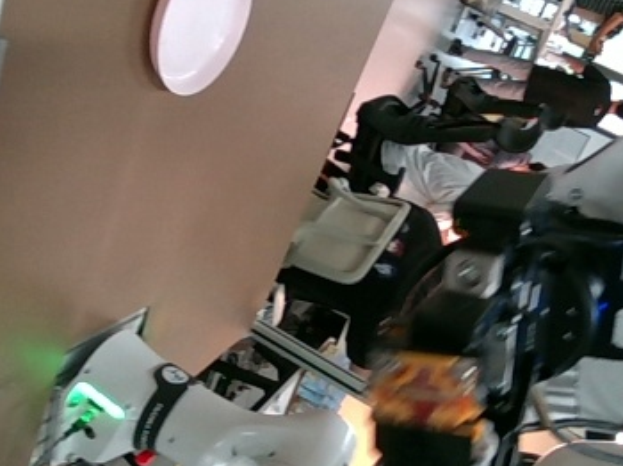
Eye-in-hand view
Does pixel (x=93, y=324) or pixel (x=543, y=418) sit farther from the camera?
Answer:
Pixel (x=93, y=324), it's more distant.
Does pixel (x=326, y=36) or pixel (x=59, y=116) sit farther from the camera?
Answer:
Pixel (x=326, y=36), it's more distant.
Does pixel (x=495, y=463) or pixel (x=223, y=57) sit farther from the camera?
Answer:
Pixel (x=223, y=57), it's more distant.
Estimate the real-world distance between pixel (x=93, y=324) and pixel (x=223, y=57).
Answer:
About 16.0 inches.
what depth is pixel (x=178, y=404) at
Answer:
Looks like 36.6 inches.
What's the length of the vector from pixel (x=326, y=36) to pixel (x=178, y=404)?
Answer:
The distance is about 26.8 inches.
